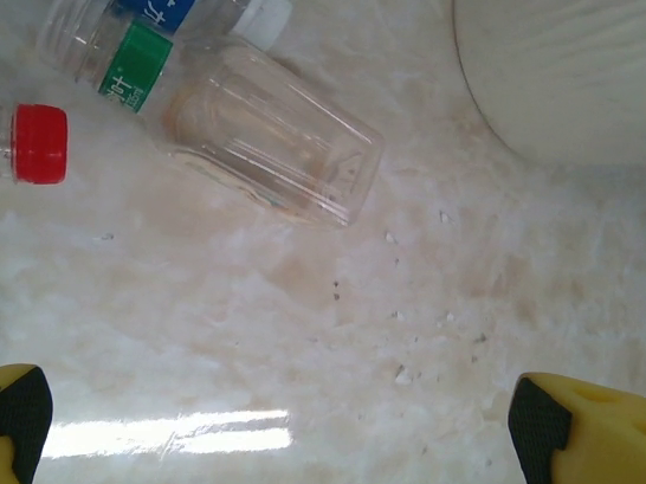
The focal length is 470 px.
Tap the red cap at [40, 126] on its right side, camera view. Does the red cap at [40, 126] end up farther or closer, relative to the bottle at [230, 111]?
farther
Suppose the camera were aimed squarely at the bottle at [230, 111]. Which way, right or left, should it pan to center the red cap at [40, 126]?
left
